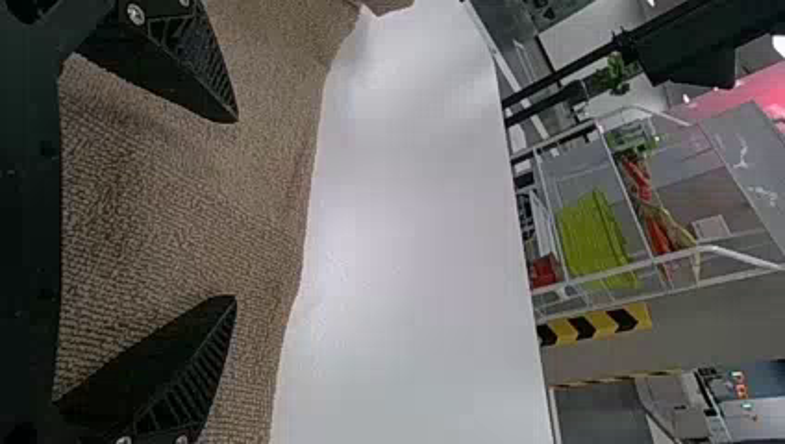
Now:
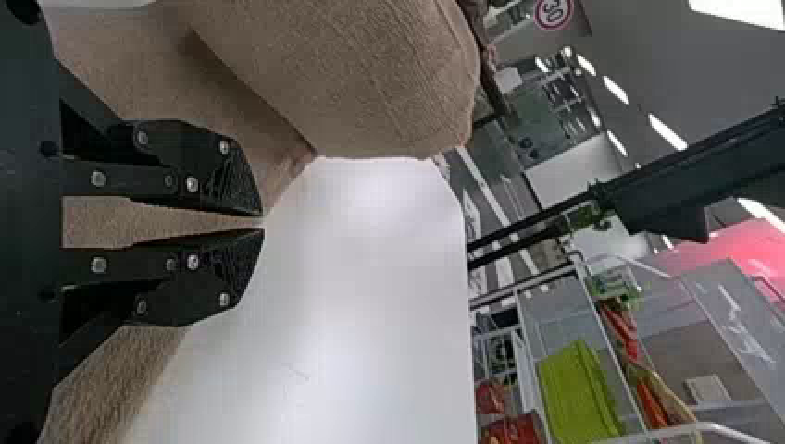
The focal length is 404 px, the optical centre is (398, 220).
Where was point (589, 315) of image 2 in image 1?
[605, 168]
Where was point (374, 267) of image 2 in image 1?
[437, 95]
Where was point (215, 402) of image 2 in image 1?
[365, 166]
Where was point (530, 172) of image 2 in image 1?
[544, 35]
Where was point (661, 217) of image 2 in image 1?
[689, 64]
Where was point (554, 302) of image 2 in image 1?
[570, 160]
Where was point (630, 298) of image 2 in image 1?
[647, 149]
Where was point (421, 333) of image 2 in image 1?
[476, 154]
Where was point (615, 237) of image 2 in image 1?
[633, 100]
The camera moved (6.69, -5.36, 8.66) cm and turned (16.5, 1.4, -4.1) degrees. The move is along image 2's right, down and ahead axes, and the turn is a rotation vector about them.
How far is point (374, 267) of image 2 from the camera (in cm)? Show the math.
Same point in image 1: (437, 95)
Lens distortion: small
Corrected for the turn = (437, 95) rotated by (-16.5, -1.4, 4.1) degrees = (430, 218)
Shift in x = 430 − 374 = 56 px
Pixels from centre = 430 − 398 = 32 px
Depth = (focal length × move right − pixels from centre × move ahead) ÷ shift = (404 × 6.69 − 32 × 8.66) ÷ 56 = (2702.76 − 277.12) ÷ 56 = 2425.64 ÷ 56 = 43.3 cm
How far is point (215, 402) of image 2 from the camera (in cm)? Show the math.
Same point in image 1: (365, 166)
Lens distortion: small
Corrected for the turn = (365, 166) rotated by (-16.5, -1.4, 4.1) degrees = (355, 280)
Shift in x = 355 − 215 = 140 px
Pixels from centre = 355 − 398 = -43 px
Depth = (focal length × move right − pixels from centre × move ahead) ÷ shift = (404 × 6.69 − (-43) × 8.66) ÷ 140 = (2702.76 − (-372.38)) ÷ 140 = 3075.14 ÷ 140 = 22.0 cm
